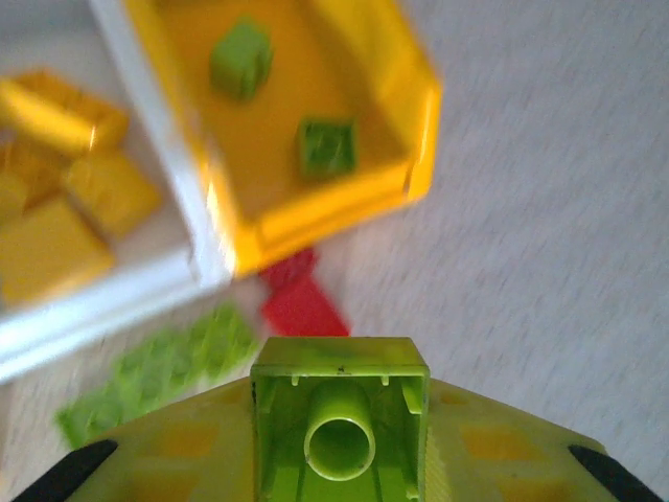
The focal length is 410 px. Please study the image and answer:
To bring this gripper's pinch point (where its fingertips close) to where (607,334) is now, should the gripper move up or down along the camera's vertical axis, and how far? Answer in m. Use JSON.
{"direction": "down", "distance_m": 0.025}

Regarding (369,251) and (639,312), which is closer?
(369,251)

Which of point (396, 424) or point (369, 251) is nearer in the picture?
point (396, 424)

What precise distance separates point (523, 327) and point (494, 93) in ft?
0.56

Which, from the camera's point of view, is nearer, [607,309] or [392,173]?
[392,173]

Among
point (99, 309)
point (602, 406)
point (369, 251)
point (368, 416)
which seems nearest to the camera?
point (368, 416)

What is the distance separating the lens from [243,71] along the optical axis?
0.22m

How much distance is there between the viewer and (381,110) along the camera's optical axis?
229 millimetres

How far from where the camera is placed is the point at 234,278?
229 millimetres

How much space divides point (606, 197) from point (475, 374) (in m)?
0.18

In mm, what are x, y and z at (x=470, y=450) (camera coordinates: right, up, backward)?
(22, -31, -64)

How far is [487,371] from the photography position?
0.26 m

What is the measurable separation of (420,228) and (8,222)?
0.22 meters

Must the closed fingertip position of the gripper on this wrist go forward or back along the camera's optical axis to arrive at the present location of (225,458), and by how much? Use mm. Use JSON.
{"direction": "back", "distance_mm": 34}

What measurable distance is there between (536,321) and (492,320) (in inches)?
1.36

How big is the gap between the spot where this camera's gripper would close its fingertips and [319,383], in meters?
0.02

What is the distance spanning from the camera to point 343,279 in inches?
9.65

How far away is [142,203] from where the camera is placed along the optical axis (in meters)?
0.20

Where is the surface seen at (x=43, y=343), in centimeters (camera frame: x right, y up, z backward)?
(-12.3, -3.9, -17.0)

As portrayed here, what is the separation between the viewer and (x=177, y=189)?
0.514 ft

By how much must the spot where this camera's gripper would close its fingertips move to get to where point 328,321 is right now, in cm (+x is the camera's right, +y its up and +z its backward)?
(-0.4, -0.2, -11.4)

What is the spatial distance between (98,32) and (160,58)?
0.11 metres

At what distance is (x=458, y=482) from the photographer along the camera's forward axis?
0.175 feet

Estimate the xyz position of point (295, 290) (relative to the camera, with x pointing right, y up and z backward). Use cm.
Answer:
(-2.0, -2.0, -20.5)

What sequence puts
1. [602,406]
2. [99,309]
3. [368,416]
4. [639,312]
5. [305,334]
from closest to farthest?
[368,416] → [99,309] → [305,334] → [602,406] → [639,312]

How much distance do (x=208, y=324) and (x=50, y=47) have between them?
0.18m

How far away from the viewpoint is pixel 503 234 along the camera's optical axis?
0.28 meters
